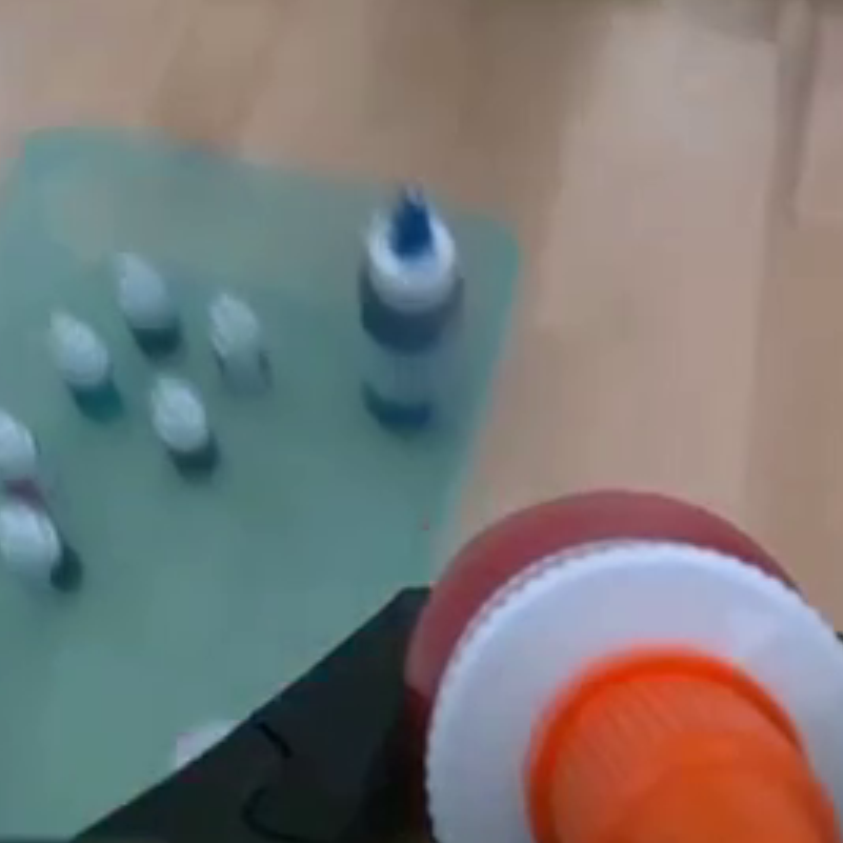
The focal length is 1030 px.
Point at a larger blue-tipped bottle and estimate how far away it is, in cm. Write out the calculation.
Position in the image: (412, 285)
Edges: (361, 310), (459, 310)
Size in pixels = 459 - 361 = 98 px
True size ≈ 3.2 cm
Depth = focal length · true size / size in pixels = 1030 · 3.2 / 98 = 33.6 cm
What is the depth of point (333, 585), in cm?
37.1
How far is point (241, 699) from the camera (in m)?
0.35
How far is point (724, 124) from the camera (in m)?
0.48
